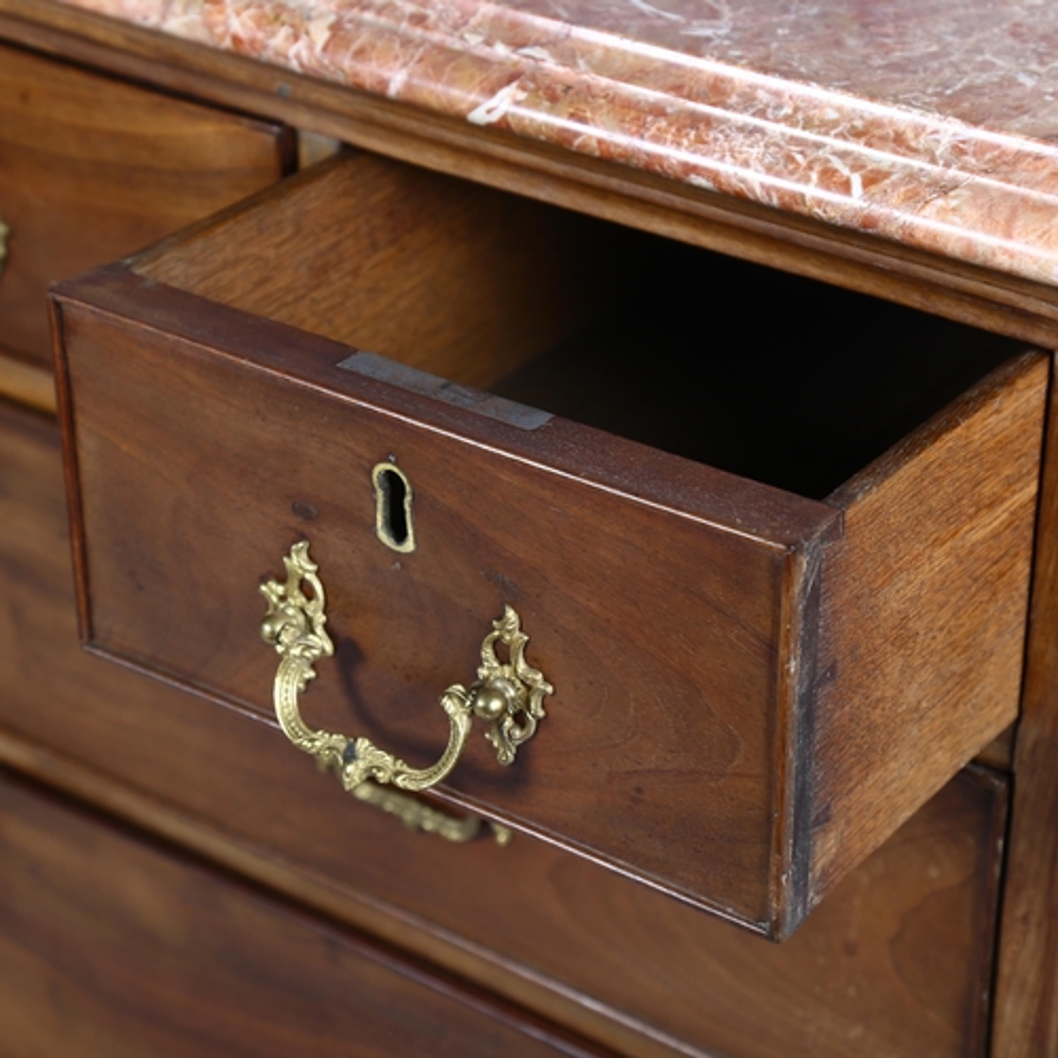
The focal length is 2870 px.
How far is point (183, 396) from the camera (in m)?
1.10
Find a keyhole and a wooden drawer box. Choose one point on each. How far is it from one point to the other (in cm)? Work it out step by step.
Keyhole: at (392, 508), depth ≈ 107.3 cm
Wooden drawer box: at (599, 538), depth ≈ 101.0 cm
Gap in the image plane ≈ 7.7 cm
Depth gap = 107.3 - 101.0 = 6.3 cm
Straight-line distance = sqrt(gap in the image plane^2 + depth gap^2) = sqrt(7.7^2 + 6.3^2) = 9.9 cm
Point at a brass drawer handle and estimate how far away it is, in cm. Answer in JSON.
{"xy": [458, 701], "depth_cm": 106.4}
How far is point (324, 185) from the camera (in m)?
1.23
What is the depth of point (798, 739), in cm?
100.4
